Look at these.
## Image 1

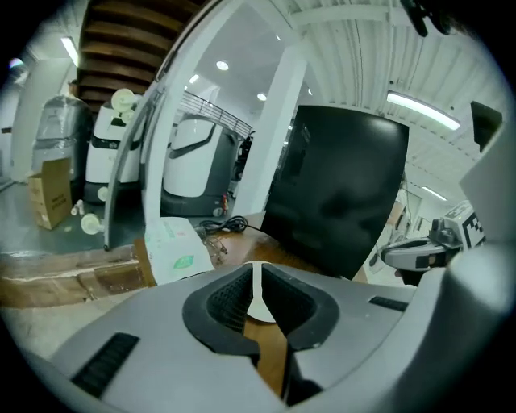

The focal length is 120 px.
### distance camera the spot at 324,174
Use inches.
The z-distance from the camera to the spot at 324,174 is 14.0 inches.

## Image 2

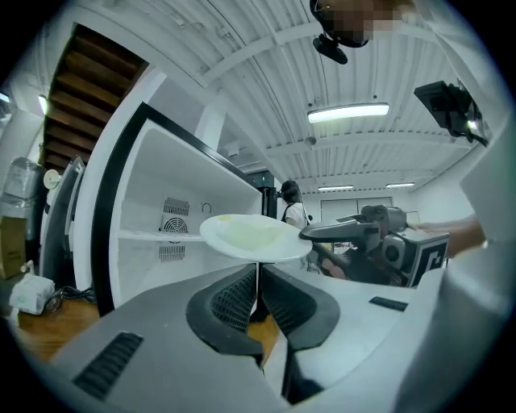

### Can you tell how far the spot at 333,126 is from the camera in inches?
The spot at 333,126 is at a depth of 91.3 inches.

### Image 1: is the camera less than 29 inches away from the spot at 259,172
nope

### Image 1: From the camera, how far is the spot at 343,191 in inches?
From where the picture was taken, the spot at 343,191 is about 12.9 inches away.

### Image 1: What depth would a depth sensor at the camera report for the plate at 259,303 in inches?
The camera is separated from the plate at 259,303 by 8.8 inches.

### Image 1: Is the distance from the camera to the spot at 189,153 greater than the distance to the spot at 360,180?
yep

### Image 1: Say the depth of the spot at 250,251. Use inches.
In camera coordinates, the spot at 250,251 has a depth of 15.4 inches.

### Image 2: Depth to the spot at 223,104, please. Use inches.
The photo places the spot at 223,104 at a depth of 68.3 inches.

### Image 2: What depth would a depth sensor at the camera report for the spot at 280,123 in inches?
The distance from the camera to the spot at 280,123 comes out to 98.4 inches.

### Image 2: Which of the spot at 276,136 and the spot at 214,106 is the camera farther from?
From the camera's viewpoint, the farther of the spot at 276,136 and the spot at 214,106 is the spot at 276,136.

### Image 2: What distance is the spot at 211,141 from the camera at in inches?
The spot at 211,141 sits 60.1 inches from the camera.

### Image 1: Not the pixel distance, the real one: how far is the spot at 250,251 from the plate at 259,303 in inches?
The straight-line distance between the spot at 250,251 and the plate at 259,303 is 7.2 inches.

